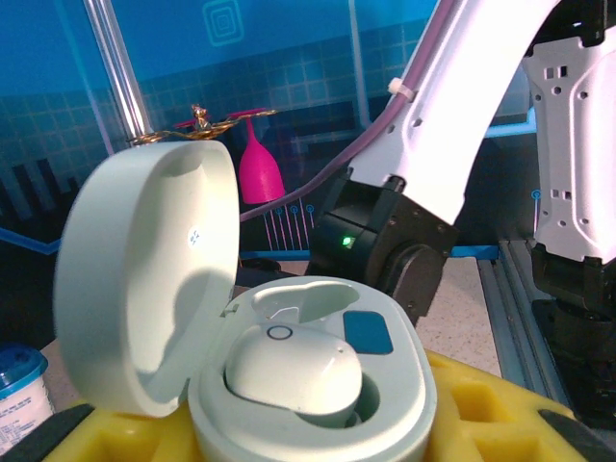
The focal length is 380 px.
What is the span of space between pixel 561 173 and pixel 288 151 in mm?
530

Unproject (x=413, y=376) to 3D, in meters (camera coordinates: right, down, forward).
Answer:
(0.017, 0.024, 0.061)

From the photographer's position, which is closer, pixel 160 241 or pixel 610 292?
pixel 160 241

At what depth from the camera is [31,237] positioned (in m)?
0.63

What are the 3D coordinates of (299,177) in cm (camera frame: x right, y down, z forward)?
(-1.7, -11.0, 78.2)

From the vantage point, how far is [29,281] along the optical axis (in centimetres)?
62.1

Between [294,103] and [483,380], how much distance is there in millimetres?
715

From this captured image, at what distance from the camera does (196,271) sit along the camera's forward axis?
0.268 feet

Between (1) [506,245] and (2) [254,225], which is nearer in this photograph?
(1) [506,245]

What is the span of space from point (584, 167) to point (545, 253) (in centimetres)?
10.4

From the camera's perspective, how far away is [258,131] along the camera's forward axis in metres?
0.77

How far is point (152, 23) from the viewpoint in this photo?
0.75 meters

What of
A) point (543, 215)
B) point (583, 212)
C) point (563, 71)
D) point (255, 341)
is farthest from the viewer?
point (543, 215)

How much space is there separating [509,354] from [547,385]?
0.06 metres

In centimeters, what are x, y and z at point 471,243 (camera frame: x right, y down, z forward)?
(31.6, 2.4, 72.3)

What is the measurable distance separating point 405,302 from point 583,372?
0.32m

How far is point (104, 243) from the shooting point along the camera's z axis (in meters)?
0.04

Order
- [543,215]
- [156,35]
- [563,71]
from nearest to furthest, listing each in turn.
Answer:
1. [563,71]
2. [543,215]
3. [156,35]

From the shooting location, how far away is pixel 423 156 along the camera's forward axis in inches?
8.09

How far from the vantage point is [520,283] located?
56.3 cm

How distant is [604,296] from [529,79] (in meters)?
0.21

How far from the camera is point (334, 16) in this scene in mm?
647

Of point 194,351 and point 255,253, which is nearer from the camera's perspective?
point 194,351
